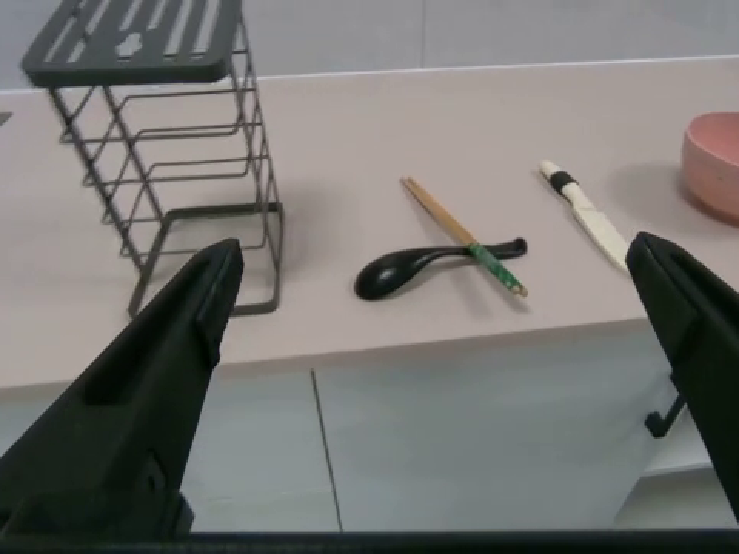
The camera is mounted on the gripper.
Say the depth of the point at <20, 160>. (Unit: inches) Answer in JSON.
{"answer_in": 25.3}

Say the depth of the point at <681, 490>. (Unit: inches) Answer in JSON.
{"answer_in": 35.7}

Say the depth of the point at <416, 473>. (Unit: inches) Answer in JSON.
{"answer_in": 21.5}

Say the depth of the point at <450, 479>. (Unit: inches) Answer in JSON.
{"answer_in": 22.4}

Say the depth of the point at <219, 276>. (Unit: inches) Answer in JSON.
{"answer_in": 4.6}

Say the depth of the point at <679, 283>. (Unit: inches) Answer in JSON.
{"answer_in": 4.1}

